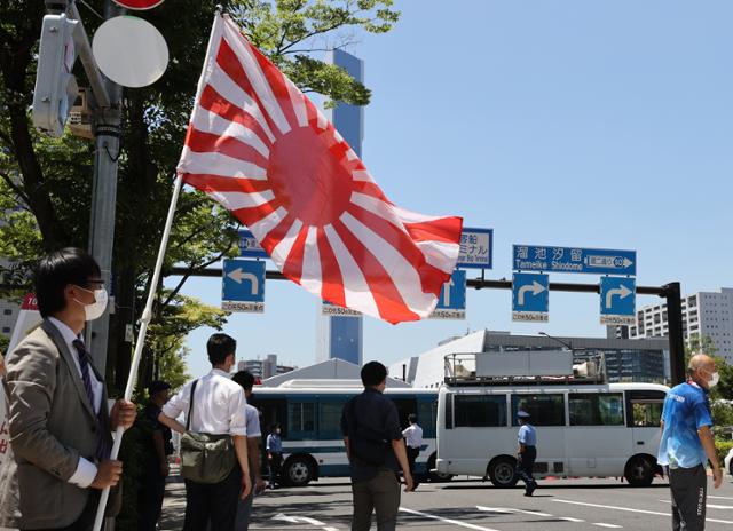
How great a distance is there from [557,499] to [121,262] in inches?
395

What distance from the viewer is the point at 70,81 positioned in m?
6.94

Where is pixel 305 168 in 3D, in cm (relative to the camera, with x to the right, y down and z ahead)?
(-44, -69, 645)

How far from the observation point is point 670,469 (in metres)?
7.45

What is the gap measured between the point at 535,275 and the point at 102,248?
19.4 meters

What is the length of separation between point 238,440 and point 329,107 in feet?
46.7

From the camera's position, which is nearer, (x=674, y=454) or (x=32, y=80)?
(x=674, y=454)

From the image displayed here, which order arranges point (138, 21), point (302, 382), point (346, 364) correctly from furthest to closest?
point (346, 364), point (302, 382), point (138, 21)

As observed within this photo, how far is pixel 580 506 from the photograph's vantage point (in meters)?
15.5

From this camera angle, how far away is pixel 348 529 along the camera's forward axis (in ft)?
40.0

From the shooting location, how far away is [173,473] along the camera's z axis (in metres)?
48.2

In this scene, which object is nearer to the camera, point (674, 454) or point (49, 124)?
point (49, 124)

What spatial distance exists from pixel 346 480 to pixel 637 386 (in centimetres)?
1200

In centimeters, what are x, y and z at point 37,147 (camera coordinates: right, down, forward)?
(-622, -224, 1711)

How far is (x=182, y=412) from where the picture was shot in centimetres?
665

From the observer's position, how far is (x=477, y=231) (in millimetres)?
24875

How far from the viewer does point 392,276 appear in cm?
629

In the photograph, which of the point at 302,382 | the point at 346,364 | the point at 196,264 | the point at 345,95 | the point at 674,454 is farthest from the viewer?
the point at 346,364

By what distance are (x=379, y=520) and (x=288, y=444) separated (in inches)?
846

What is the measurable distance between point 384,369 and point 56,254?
3973 millimetres

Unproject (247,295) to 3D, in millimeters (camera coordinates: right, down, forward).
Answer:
(-3011, 771, 23016)

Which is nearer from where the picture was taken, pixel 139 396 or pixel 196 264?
pixel 139 396

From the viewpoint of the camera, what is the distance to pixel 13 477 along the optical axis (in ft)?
11.3
